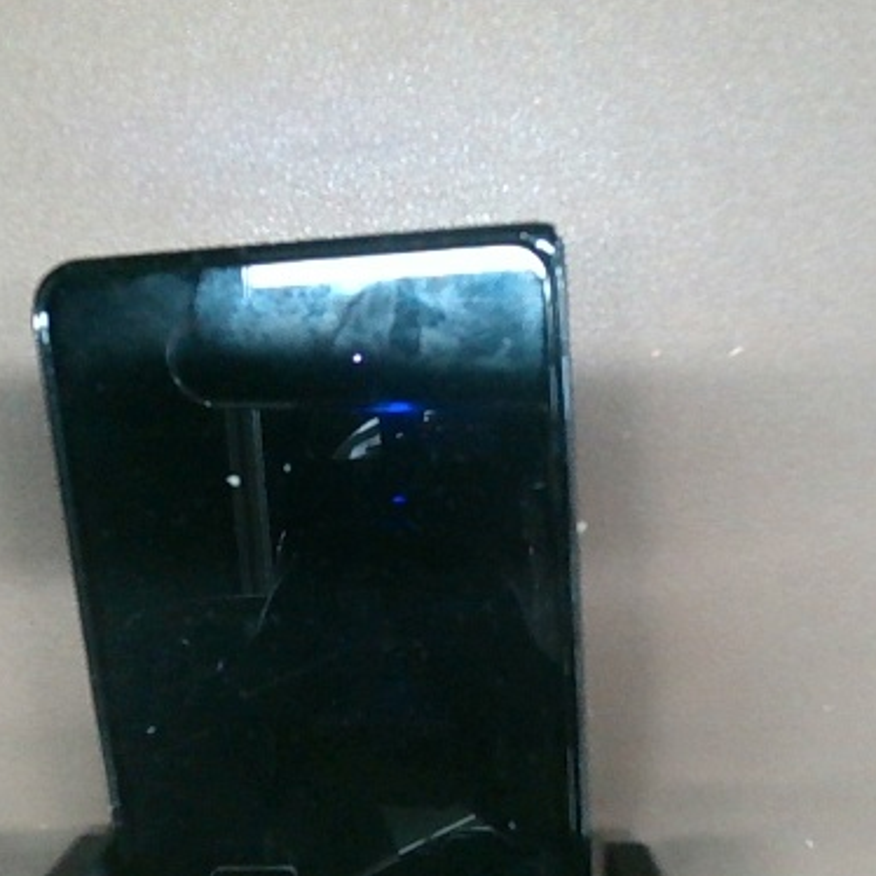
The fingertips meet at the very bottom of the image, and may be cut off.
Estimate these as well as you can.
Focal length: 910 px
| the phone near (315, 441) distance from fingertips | 85 millimeters |
